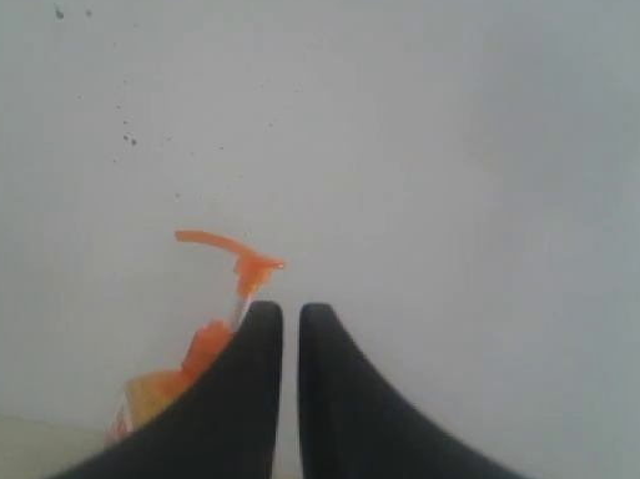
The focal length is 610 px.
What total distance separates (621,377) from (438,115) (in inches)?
20.21

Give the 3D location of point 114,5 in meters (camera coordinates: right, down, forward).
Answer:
(-0.196, -0.223, 0.571)

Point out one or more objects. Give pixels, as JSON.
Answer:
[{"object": "bottle", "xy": [200, 358]}]

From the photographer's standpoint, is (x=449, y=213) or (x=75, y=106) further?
(x=449, y=213)

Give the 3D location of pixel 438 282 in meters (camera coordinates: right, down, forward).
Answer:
(0.148, 0.053, 0.776)

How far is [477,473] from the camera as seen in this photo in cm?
6.3

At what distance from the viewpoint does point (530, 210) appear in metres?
0.79

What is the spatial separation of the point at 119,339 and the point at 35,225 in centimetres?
15.1

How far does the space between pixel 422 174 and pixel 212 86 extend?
26.5 cm

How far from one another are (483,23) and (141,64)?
1.243ft

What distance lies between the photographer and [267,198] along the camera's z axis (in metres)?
0.67

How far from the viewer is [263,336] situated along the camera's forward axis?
101mm

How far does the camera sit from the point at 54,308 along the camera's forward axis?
0.63 meters

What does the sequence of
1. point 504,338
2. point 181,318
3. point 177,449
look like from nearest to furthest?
1. point 177,449
2. point 181,318
3. point 504,338

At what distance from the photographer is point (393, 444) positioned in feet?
0.23

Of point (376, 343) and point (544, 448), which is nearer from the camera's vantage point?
point (376, 343)

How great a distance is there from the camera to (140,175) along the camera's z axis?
24.54 inches

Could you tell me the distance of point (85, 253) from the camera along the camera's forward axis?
2.060 feet
